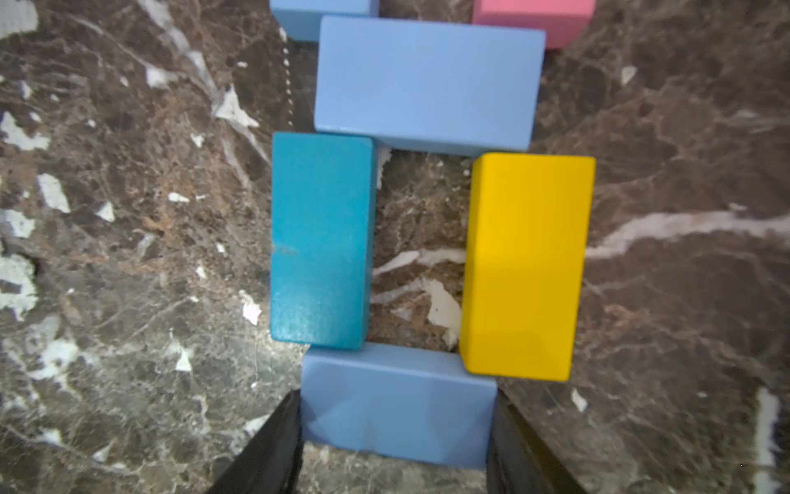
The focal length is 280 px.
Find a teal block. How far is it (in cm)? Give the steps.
Location: (321, 239)
Endpoints: (271, 240), (372, 241)
Size in pixels = sqrt((372 - 271)^2 + (241 - 240)^2) = 101 px
Physical size ≈ 3.1 cm
Distance from the camera = focal length * physical size / size in pixels = 280 * 3.1 / 101 = 8.6 cm
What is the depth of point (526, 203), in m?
0.078
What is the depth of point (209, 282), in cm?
10.3
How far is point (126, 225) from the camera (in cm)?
10.3
